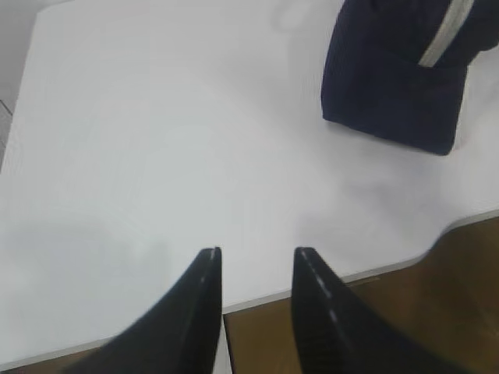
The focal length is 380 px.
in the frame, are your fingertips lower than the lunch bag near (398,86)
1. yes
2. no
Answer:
1.
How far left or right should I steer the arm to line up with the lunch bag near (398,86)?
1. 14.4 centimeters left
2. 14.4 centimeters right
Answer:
2.
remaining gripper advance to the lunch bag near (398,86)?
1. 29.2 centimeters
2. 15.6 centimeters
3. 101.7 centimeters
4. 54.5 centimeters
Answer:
1.
